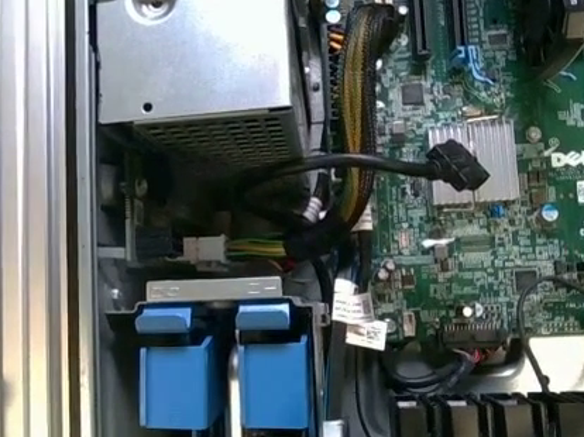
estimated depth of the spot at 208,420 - 172 millimetres
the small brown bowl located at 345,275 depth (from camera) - Not in the image
